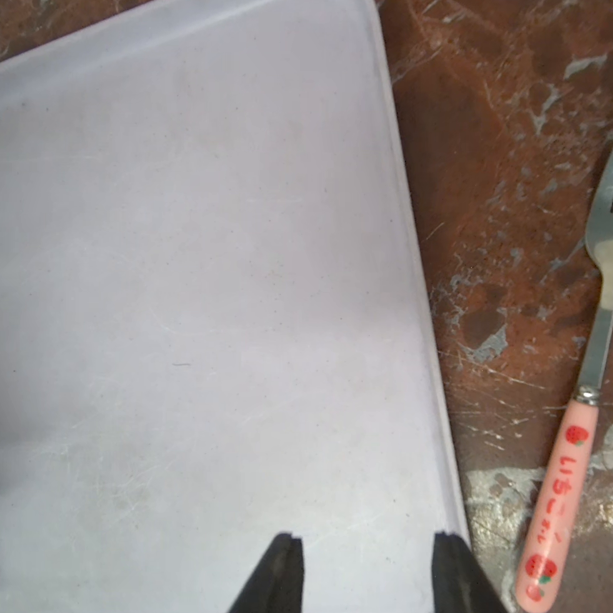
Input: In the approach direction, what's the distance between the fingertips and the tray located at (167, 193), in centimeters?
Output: 13.0
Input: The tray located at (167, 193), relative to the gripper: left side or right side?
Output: left
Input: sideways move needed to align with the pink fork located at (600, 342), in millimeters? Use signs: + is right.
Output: +85
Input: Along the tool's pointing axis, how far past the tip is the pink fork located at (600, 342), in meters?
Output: 0.072
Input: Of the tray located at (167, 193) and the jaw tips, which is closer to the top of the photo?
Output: the tray located at (167, 193)
